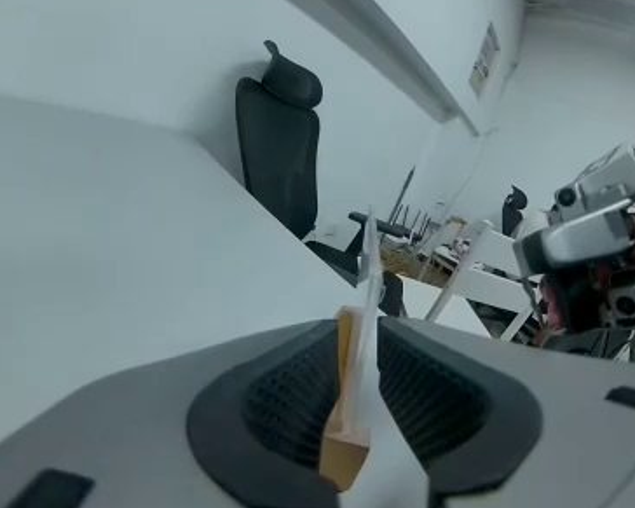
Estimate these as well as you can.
Prompt: Order point 356,213 and point 466,157 by distance to the camera: which is closest?
Response: point 356,213

Prompt: Give me the depth of point 426,100. I need it in metres. Just the number.
Response: 1.441

Prompt: how far away is point 459,138 from the camera in this shot
I need it in metres. Just the number.
Response: 1.849

Prompt: Is point 157,191 nearer to the camera than point 475,20, or the other way round?
Response: point 157,191

Prompt: What's the distance to point 335,6 from the camera position? I need it in metres. Just the number.
Response: 0.750

Prompt: What's the distance between point 426,100 and point 356,213? I need it in metres. Just the number.
Response: 1.070

